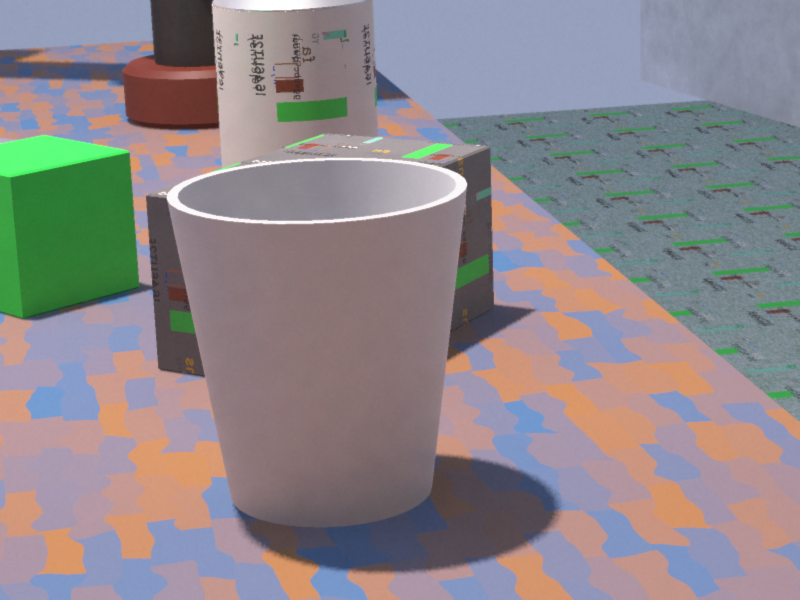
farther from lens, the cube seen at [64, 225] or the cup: The cube.
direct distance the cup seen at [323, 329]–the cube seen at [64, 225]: 0.28 meters.
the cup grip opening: 0.07 meters.
